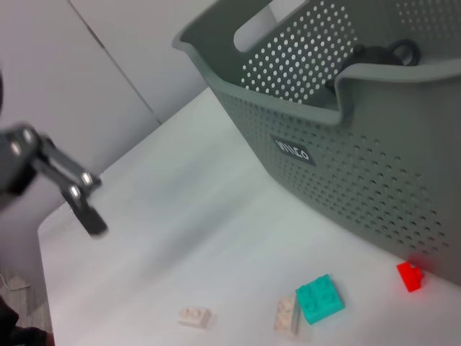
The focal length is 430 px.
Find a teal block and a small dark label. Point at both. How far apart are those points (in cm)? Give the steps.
Teal block: at (319, 298), depth ≈ 35.7 cm
Small dark label: at (292, 149), depth ≈ 35.6 cm
Gap across the image ≈ 12.4 cm
Depth gap = 35.7 - 35.6 = 0.1 cm
Distance = sqrt(gap across the image^2 + depth gap^2) = sqrt(12.4^2 + 0.1^2) = 12.4 cm
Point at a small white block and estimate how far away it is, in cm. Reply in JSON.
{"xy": [196, 317], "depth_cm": 42.6}
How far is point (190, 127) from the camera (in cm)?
75.8
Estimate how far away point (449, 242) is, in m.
0.267
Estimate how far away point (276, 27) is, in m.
0.503
